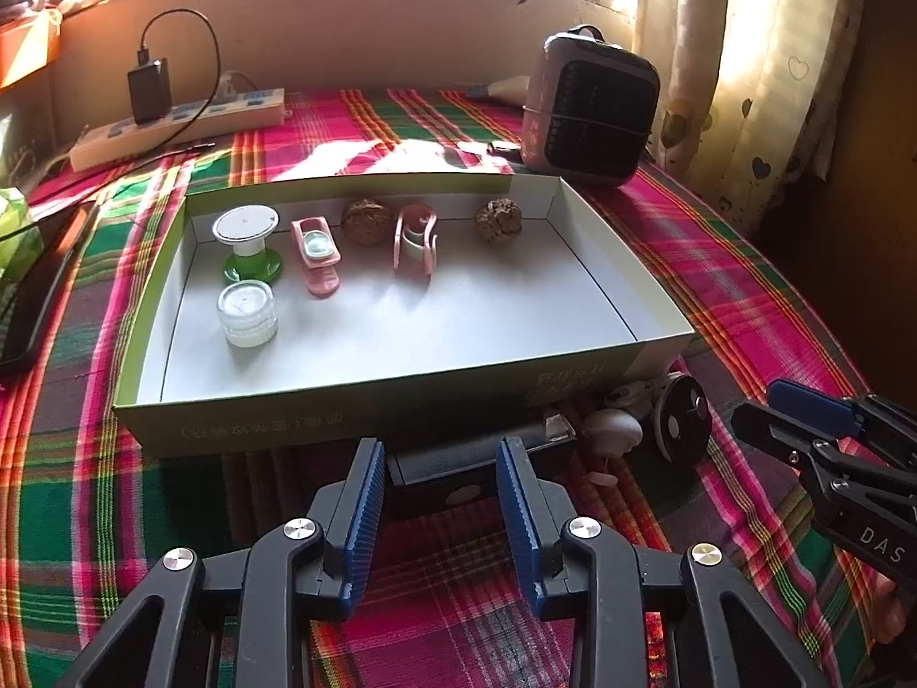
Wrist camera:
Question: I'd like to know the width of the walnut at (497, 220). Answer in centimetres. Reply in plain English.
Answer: Roughly 2.9 cm.

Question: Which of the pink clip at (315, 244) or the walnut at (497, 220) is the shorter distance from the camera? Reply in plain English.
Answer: The pink clip is closer to the camera.

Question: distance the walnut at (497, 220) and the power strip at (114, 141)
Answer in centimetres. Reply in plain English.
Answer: It comes to 39.7 cm.

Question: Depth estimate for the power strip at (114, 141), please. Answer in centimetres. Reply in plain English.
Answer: Roughly 28.6 cm from the viewpoint.

